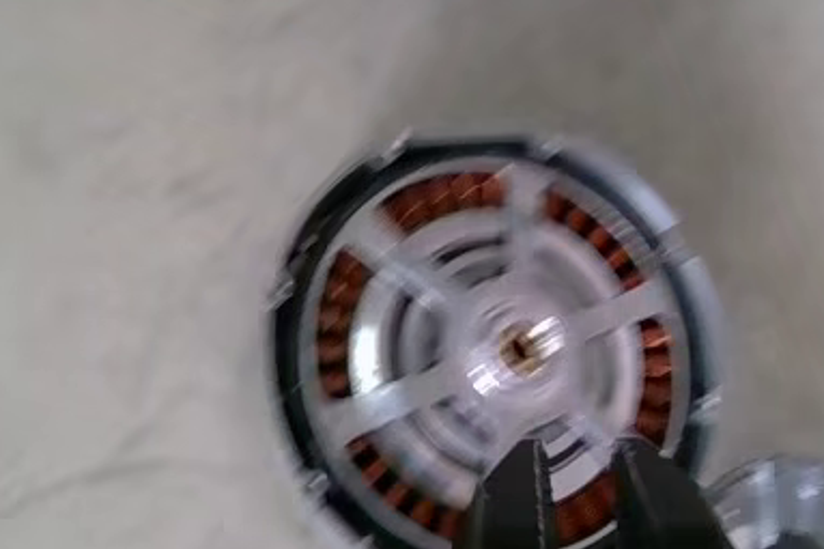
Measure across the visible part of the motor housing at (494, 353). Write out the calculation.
Real size ≈ 8.5 cm
Opposite edges: (272, 360), (718, 347)
Apparent size = sqrt((718 - 272)^2 + (360 - 347)^2) = 446 px
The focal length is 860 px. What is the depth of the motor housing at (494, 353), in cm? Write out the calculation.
Depth = focal length * real size / apparent size = 860 * 8.5 / 446 = 16.4 cm
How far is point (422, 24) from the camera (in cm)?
18.6
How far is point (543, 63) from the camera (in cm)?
19.7
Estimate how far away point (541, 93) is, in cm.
19.5
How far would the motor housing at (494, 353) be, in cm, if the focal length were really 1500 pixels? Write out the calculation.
Depth = focal length * real size / apparent size = 1500 * 8.5 / 446 = 28.6 cm
